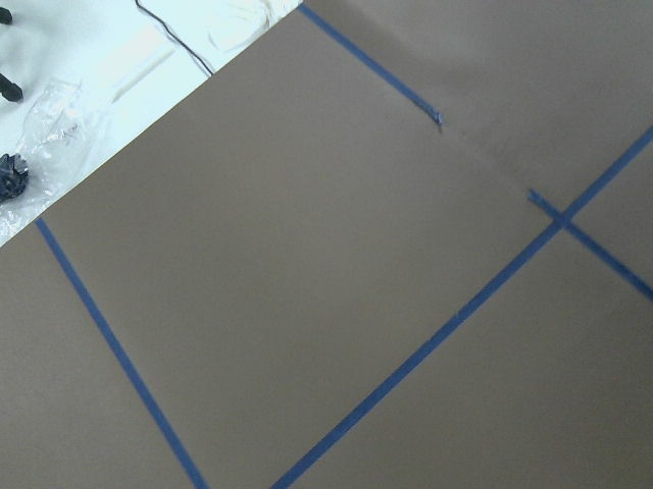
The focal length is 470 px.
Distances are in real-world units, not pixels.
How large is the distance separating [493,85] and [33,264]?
54.4cm

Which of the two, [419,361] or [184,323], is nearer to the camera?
[419,361]

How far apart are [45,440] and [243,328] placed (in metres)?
0.203

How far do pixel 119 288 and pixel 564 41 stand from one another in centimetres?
57.4

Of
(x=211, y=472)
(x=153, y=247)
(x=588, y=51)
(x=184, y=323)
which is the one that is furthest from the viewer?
(x=588, y=51)

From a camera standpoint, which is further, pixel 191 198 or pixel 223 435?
pixel 191 198

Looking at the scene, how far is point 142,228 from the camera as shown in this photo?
50.9 cm

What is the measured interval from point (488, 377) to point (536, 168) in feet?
0.738

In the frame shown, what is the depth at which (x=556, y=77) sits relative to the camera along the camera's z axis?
539 mm

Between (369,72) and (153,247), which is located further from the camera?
(369,72)

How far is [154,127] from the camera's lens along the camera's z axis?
0.559 m

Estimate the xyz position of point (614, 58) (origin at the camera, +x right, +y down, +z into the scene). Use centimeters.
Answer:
(33.0, -21.7, 54.2)

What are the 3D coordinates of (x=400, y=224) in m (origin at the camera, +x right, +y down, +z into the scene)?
(0.075, -0.023, 0.484)

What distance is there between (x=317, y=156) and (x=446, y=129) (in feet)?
0.475

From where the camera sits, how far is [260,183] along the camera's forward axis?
51.8 centimetres

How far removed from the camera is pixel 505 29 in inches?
22.38

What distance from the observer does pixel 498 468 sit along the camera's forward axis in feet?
1.273

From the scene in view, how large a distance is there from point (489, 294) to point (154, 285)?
330 millimetres

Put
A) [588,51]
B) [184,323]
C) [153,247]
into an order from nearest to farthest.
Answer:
[184,323] → [153,247] → [588,51]

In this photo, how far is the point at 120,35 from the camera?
1.035m

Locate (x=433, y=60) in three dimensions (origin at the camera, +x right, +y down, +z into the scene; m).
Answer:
(0.123, -0.217, 0.551)

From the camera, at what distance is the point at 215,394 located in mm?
433

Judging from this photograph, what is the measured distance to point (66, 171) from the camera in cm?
89.5
